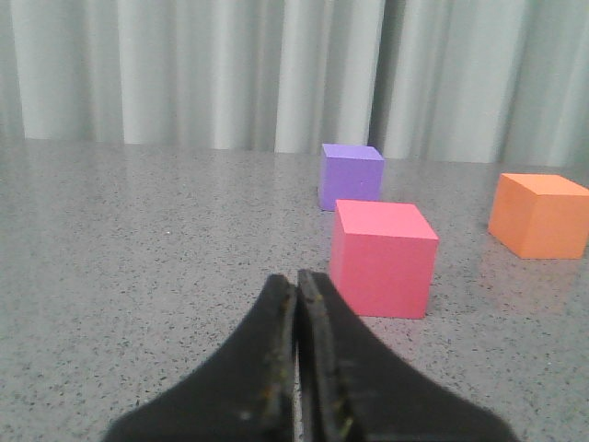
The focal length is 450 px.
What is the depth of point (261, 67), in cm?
69.5
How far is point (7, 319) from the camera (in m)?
0.276
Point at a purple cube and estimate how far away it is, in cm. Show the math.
Location: (351, 168)
Endpoints: (320, 176), (381, 180)
Size in pixels = √((381 - 320)² + (180 - 176)²) = 61 px
Real size ≈ 6.4 cm
Distance from the camera = focal length × real size / size in pixels = 450 × 6.4 / 61 = 47.2 cm
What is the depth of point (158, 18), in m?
0.655
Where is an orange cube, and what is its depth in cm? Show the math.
Location: (540, 211)
Endpoints: (537, 258), (540, 174)
Size in pixels = √((540 - 537)² + (258 - 174)²) = 84 px
Real size ≈ 8.1 cm
Distance from the camera = focal length × real size / size in pixels = 450 × 8.1 / 84 = 43.4 cm
